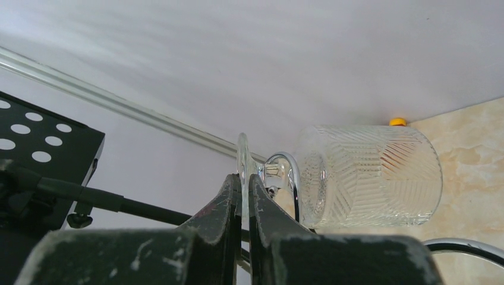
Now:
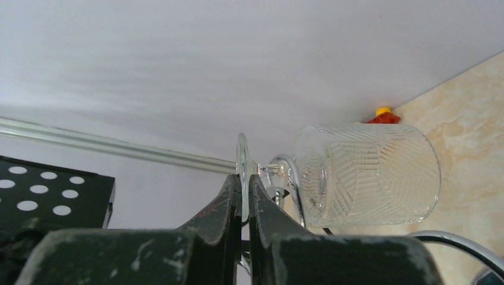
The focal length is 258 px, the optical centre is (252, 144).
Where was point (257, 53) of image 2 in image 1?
[283, 32]
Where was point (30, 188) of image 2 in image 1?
[11, 126]
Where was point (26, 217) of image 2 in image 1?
[1, 156]
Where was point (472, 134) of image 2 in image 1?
[488, 166]
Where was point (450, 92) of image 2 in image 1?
[474, 117]
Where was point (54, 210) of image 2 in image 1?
[33, 155]
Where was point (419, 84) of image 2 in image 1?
[443, 102]
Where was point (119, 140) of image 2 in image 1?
[117, 95]
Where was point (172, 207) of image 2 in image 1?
[159, 176]
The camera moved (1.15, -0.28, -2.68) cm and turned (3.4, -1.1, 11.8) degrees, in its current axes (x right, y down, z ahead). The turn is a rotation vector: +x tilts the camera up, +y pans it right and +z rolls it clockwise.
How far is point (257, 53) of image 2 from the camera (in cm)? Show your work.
In image 1: (283, 32)
Lens distortion: small
Corrected for the turn = (283, 32) rotated by (-3.4, 1.1, -11.8) degrees = (266, 45)
Disparity in x = 266 - 257 = 9 px, too small to triangulate
Estimated depth ≈ 38.0 cm
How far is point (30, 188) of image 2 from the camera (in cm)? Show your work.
In image 1: (11, 126)
Lens distortion: small
Corrected for the turn = (11, 126) rotated by (-3.4, 1.1, -11.8) degrees = (22, 190)
Disparity in x = 22 - 30 = -8 px, too small to triangulate
Estimated depth ≈ 40.4 cm
